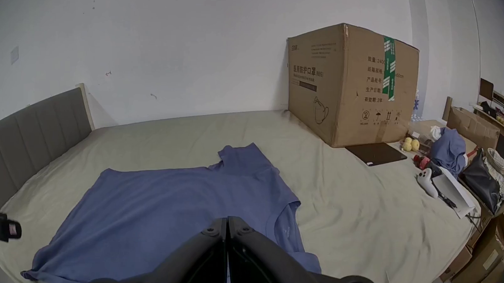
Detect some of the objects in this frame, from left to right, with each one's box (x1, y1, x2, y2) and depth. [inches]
1. large cardboard box: [288, 24, 419, 147], 21.9 in
2. dark brown flat board: [346, 143, 407, 166], 22.9 in

